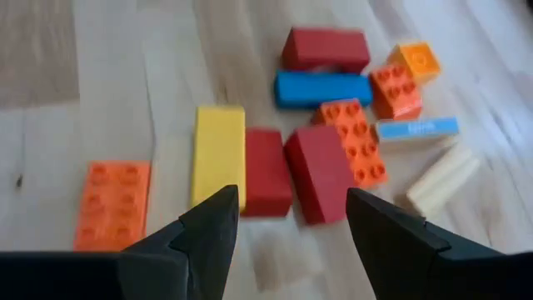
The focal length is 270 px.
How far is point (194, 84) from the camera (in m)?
0.200
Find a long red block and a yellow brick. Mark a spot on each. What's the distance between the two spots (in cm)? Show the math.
Long red block: at (269, 191), depth ≈ 16.0 cm
Yellow brick: at (219, 166), depth ≈ 15.2 cm
Offset in the image plane ≈ 3.2 cm
Depth offset = 16.0 - 15.2 = 0.8 cm
Straight-line distance = √(offset in the image plane² + depth offset²) = √(3.2² + 0.8²) = 3.3 cm
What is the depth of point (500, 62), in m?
0.282
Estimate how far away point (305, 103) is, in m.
0.201
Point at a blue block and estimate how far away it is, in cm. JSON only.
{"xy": [304, 90], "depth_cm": 20.0}
